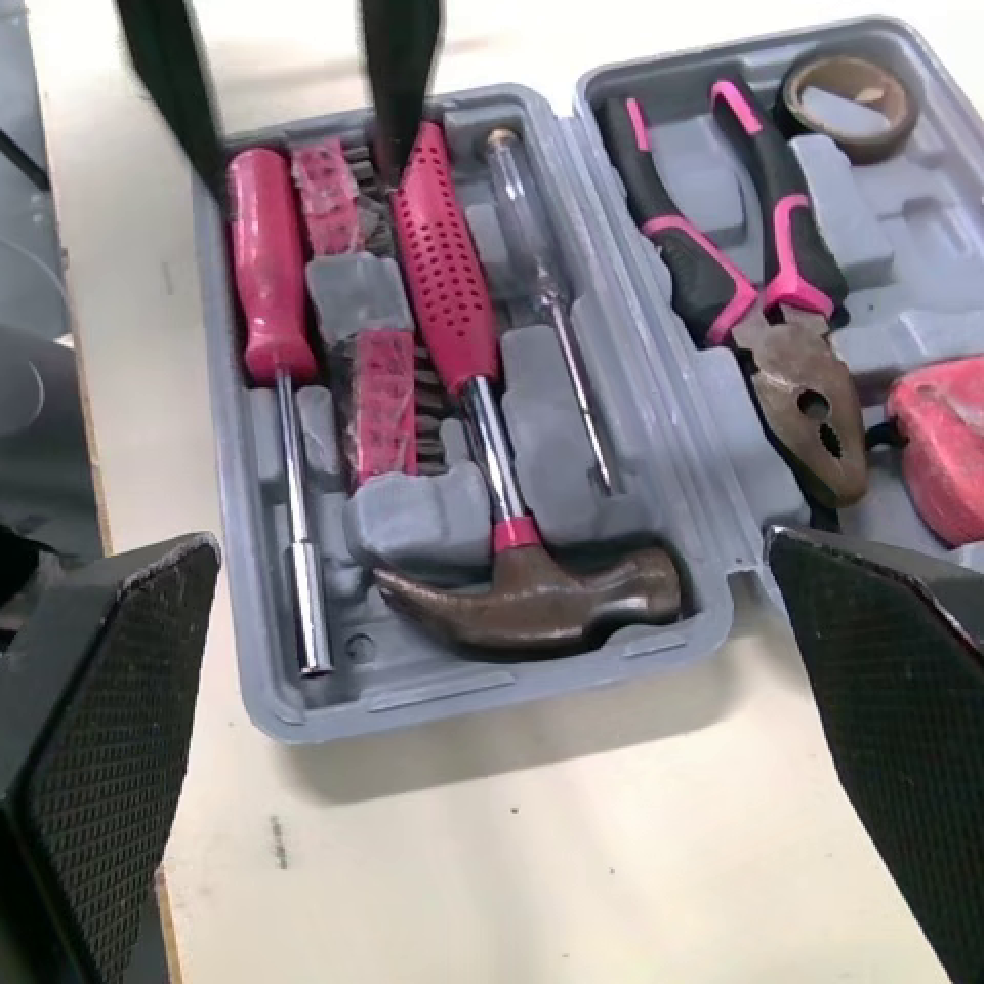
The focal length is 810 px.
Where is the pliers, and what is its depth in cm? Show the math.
Pixel: (775, 329)
Opposite edges: (685, 322), (830, 256)
Span in the image = √((830 − 685)² + (322 − 256)²) = 159 px
True span ≈ 4.9 cm
Depth = focal length × true span / span in the image = 810 × 4.9 / 159 = 25.0 cm
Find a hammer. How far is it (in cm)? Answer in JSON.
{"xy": [538, 605], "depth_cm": 19.9}
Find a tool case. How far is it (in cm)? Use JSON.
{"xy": [952, 247], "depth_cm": 24.4}
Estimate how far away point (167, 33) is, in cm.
15.6
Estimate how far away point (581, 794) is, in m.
0.19
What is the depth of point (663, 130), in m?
0.27
